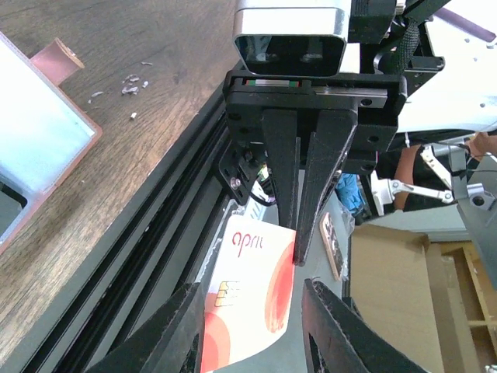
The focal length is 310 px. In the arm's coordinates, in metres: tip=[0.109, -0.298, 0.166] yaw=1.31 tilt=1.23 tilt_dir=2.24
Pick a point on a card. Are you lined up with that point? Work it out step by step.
Card: at (250, 299)
Going straight down, the gripper lands at: (209, 302)
Error right in the image ≈ 0.024 m
Error up in the image ≈ 0.002 m
Image right, in the arm's axes = (cos(yaw), sin(yaw)) = (cos(1.31), sin(1.31)) = (0.258, 0.966)
Image up, in the arm's axes = (-sin(yaw), cos(yaw)) = (-0.966, 0.258)
Move = error right · image right + error up · image up = 0.024 · (0.258, 0.966) + 0.002 · (-0.966, 0.258) = (0.004, 0.024) m
New position = tip + move = (0.109, -0.298) + (0.004, 0.024) = (0.113, -0.274) m
Length of the move = √(0.004² + 0.024²) = 0.024 m
Lined up (within 0.02 m)? 0.024 ≥ 0.02, so no
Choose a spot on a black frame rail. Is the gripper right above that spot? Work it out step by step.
Black frame rail: at (147, 233)
Going straight down, the gripper lands at: (209, 302)
Error right in the image ≈ 0.089 m, after correcting for the viewing angle (in raw pixels, the point is left of the landing spot)
Error up in the image ≈ 0.067 m
Image right, in the arm's axes = (cos(yaw), sin(yaw)) = (cos(1.31), sin(1.31)) = (0.258, 0.966)
Image up, in the arm's axes = (-sin(yaw), cos(yaw)) = (-0.966, 0.258)
Move = error right · image right + error up · image up = 0.089 · (0.258, 0.966) + 0.067 · (-0.966, 0.258) = (-0.042, 0.103) m
New position = tip + move = (0.109, -0.298) + (-0.042, 0.103) = (0.067, -0.195) m
Length of the move = √((-0.042)² + 0.103²) = 0.111 m
Lined up (within 0.02 m)? 0.111 ≥ 0.02, so no
